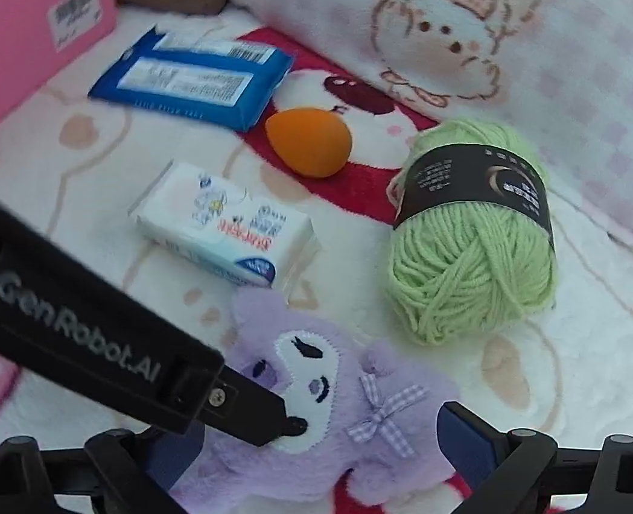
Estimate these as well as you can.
depth check: the surface at (186,244) beyond the surface at (500,441)?
A. Yes B. No
A. Yes
For my depth test, please say which of the surface at (407,140) and the surface at (574,348) is the farther object.
A. the surface at (407,140) B. the surface at (574,348)
A. the surface at (407,140)
What is the distance between the surface at (500,441) and the surface at (362,247), measured point to point?
A. 15.0 cm B. 29.9 cm C. 59.6 cm
A. 15.0 cm
